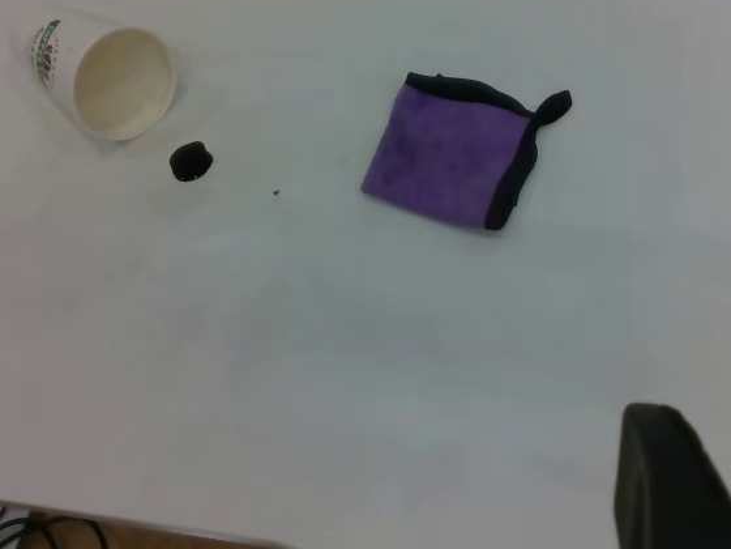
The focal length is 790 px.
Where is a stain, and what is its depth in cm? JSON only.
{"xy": [189, 162], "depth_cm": 61.0}
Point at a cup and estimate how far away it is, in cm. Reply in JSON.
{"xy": [108, 75], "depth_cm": 61.3}
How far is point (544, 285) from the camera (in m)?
0.537
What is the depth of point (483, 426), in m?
0.489
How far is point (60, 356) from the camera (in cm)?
53.2
